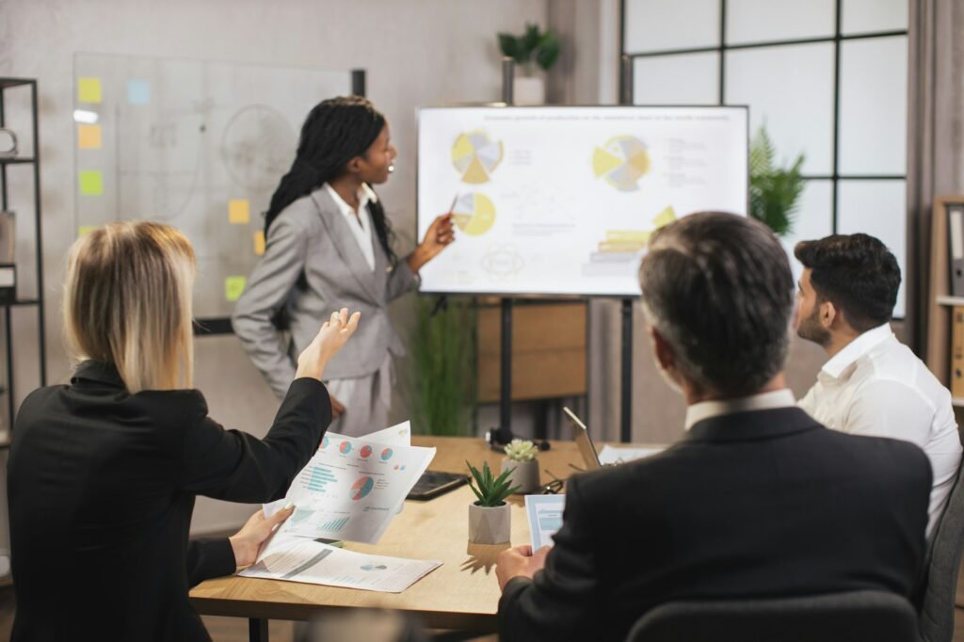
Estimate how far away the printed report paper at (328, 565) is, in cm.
194.2
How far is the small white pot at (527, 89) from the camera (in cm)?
518.4
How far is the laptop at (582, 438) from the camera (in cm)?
227.1
